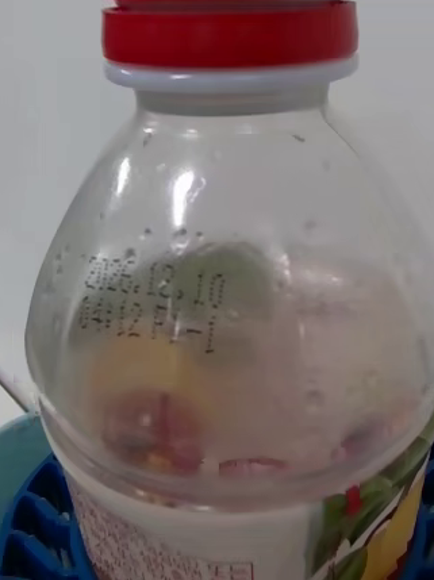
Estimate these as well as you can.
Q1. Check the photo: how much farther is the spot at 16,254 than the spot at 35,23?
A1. 19.8 centimeters.

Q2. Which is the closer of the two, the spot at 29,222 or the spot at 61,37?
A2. The spot at 61,37.

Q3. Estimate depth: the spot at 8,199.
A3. 56.3 centimeters.

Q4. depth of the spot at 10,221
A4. 58.0 centimeters.

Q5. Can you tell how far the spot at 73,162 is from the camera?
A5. 42.9 centimeters.

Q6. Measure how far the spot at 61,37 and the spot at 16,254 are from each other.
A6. 28.5 centimeters.

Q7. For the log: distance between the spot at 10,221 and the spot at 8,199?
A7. 2.7 centimeters.

